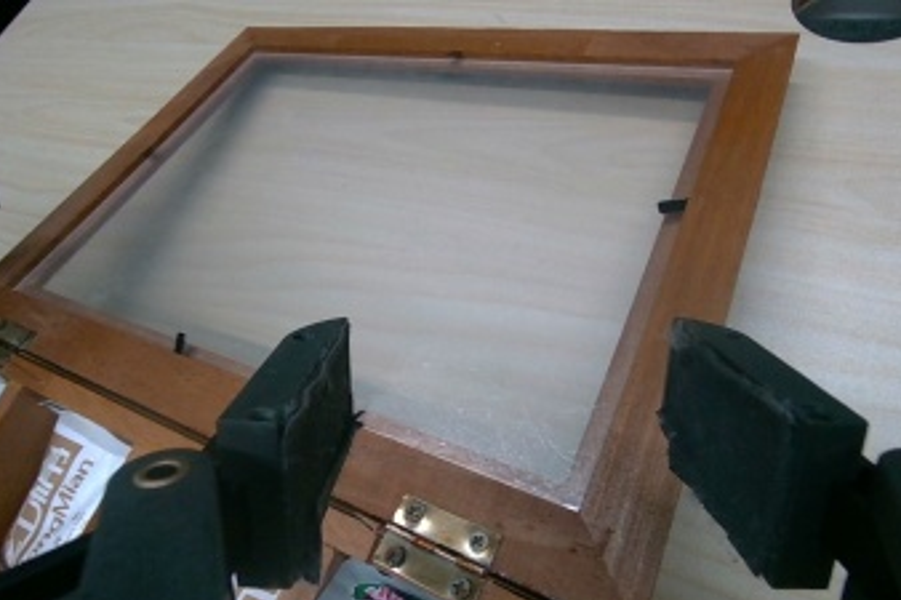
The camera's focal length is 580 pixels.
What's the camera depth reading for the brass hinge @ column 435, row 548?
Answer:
0.119 m
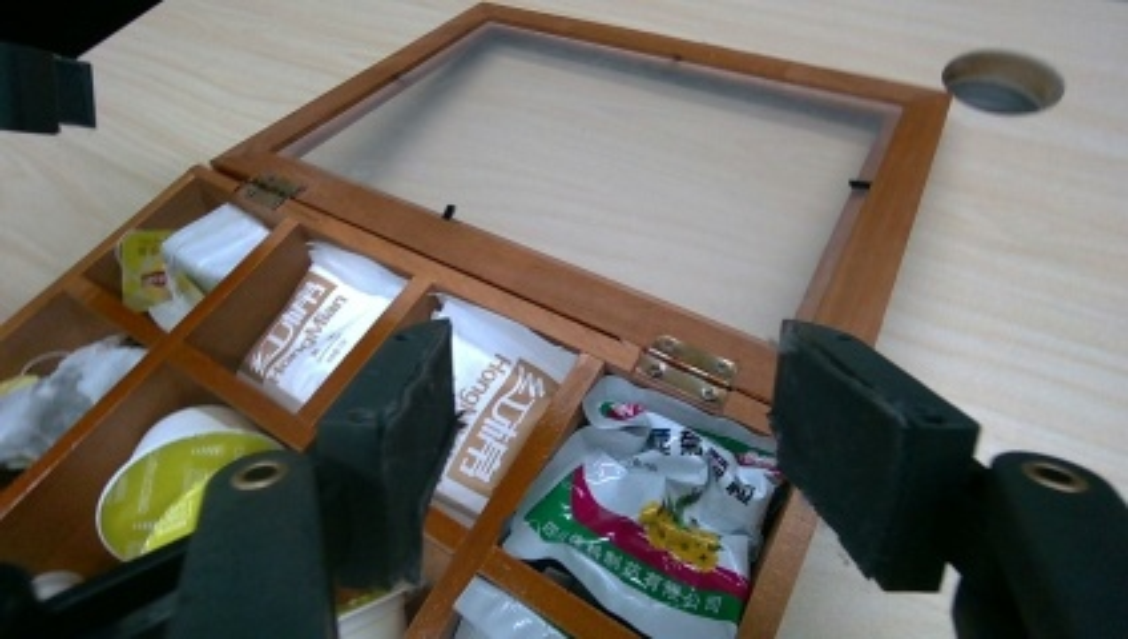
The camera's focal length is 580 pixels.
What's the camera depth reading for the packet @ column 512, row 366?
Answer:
0.179 m
